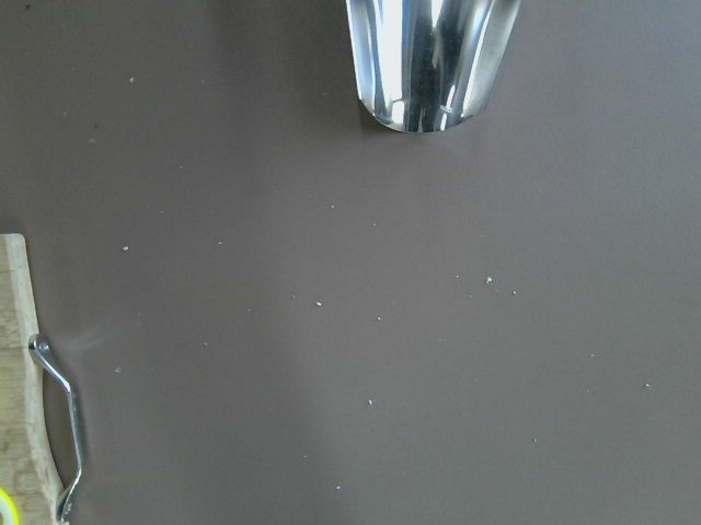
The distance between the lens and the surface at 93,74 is 28.5cm.
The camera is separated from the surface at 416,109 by 27.4cm.
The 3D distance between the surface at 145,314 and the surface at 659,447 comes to 33.1cm.
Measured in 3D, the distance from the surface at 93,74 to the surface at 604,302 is 32.6cm.
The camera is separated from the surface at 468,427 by 31.6cm.
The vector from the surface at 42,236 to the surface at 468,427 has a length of 28.1cm.
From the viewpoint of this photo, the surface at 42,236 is 29.7cm away.
